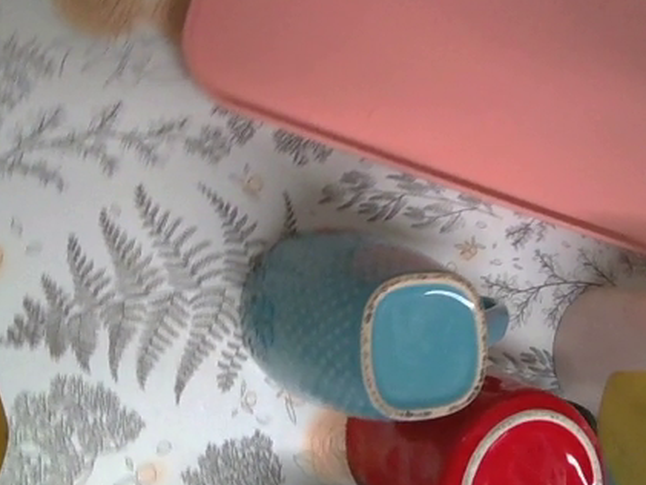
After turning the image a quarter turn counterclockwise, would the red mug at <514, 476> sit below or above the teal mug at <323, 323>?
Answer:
above
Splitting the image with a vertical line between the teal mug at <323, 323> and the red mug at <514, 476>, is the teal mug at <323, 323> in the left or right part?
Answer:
left
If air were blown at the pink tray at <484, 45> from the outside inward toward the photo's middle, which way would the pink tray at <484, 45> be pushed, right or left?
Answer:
left
